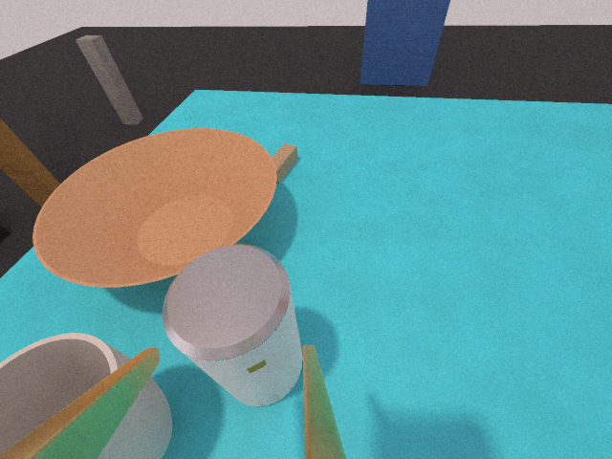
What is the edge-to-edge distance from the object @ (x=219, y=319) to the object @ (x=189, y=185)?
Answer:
37 millimetres.
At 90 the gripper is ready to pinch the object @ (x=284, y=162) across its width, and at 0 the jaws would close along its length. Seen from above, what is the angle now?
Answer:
64°.
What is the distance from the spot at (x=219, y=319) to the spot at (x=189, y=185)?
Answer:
281 millimetres.
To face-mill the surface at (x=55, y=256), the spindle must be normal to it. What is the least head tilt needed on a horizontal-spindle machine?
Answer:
42°.
